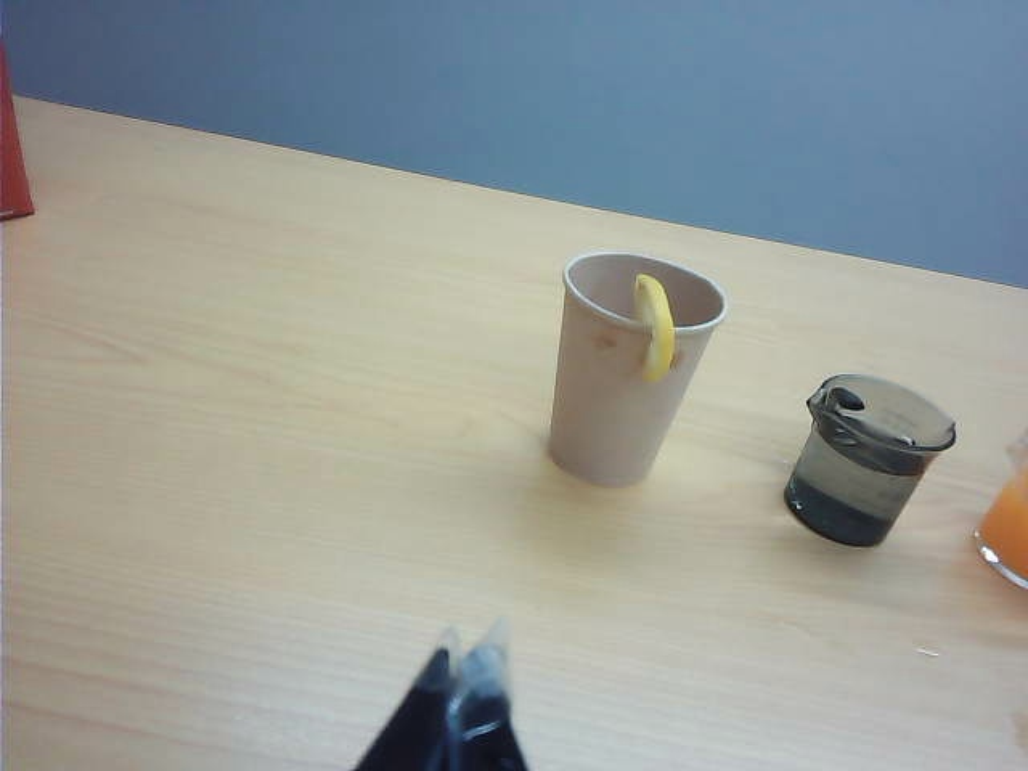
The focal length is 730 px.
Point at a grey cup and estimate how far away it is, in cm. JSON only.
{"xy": [869, 460], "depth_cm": 31.8}
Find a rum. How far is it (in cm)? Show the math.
Position in the image: (848, 490)
Opposite edges: (805, 524), (906, 387)
Apparent size = √((906 - 805)² + (524 - 387)²) = 170 px
True size ≈ 8.3 cm
Distance from the camera = focal length · true size / apparent size = 730 · 8.3 / 170 = 35.6 cm
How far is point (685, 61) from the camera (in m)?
0.63
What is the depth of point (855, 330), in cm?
55.2
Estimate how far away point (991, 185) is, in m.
0.66
